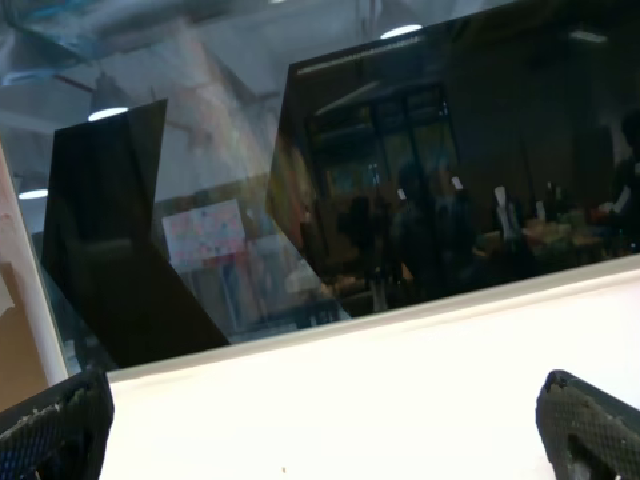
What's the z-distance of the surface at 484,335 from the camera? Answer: 658 mm
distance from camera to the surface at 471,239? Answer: 654 mm
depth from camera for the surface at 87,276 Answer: 732 mm
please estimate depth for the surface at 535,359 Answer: 653 mm
